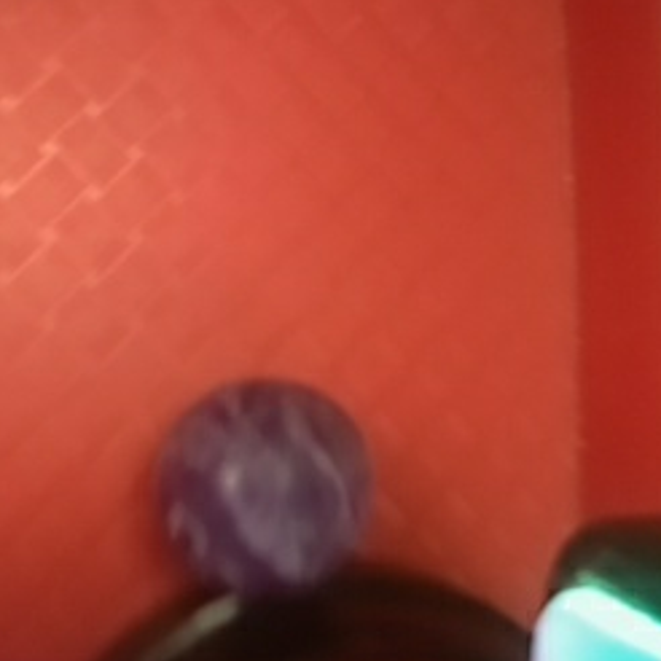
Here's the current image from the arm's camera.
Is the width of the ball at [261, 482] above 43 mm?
No.

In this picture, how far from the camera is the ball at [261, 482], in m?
~0.099 m.

